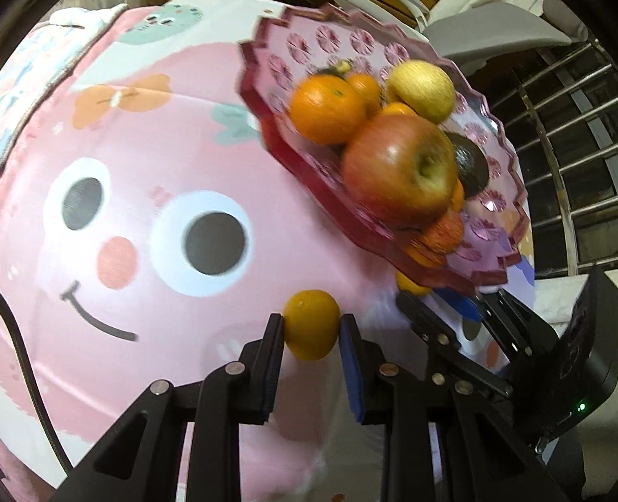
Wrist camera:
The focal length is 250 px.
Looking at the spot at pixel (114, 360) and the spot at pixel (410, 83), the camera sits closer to the spot at pixel (114, 360).
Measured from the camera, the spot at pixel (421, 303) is 15.9 cm away.
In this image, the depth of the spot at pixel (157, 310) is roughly 13.1 cm.
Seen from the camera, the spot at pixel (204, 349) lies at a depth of 13.6 cm.
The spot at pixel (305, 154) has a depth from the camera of 12.7 cm.
